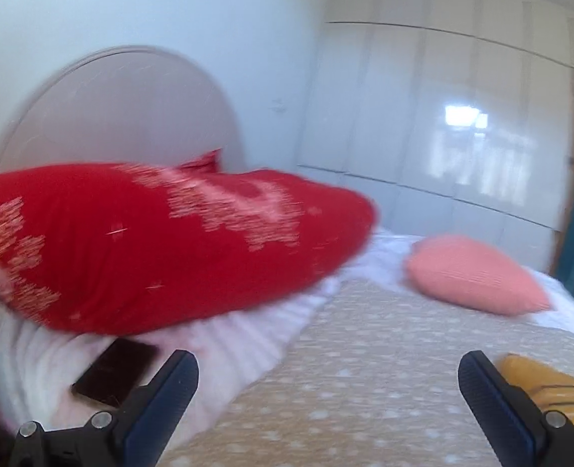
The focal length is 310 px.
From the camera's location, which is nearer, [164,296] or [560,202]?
[164,296]

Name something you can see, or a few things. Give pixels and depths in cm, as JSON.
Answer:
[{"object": "big red patterned pillow", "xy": [147, 242], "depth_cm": 38.1}, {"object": "dark flat phone", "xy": [114, 370], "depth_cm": 32.6}]

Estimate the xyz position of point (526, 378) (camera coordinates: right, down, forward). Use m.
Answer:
(0.345, 0.208, 0.313)

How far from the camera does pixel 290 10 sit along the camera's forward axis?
6.016 feet

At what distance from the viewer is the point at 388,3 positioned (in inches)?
77.58

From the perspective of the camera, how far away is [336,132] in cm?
236.3

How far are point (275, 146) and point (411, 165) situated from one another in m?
1.017

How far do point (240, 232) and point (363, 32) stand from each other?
2.428m

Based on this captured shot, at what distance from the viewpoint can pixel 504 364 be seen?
0.382 metres

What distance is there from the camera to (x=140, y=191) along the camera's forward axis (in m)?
0.382

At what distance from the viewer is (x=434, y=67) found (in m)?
1.909

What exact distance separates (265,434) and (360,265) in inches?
27.69

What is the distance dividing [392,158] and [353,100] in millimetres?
568

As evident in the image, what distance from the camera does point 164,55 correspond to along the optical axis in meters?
1.174

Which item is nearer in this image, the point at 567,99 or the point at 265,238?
the point at 265,238

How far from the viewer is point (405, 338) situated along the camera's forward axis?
513 mm

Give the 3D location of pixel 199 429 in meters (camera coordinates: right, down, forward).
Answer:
(-0.101, 0.204, 0.274)

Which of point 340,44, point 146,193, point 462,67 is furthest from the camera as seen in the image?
point 340,44
